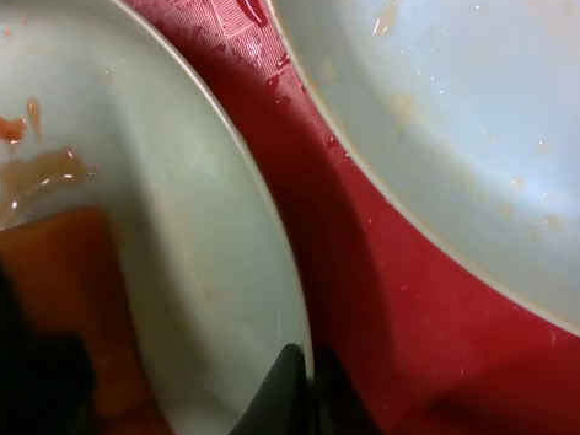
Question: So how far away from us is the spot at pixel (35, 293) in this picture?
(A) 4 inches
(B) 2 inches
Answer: A

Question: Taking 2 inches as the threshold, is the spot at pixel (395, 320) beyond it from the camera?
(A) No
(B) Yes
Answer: B

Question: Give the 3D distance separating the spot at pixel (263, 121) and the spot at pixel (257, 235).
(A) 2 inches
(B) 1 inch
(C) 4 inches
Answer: B

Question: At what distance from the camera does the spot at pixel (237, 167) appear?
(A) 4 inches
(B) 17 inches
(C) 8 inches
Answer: A

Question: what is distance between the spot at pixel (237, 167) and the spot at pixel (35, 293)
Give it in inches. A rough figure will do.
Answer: 2 inches

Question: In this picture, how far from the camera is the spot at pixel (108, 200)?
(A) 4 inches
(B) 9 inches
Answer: A

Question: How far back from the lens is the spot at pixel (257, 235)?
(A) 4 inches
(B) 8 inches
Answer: A

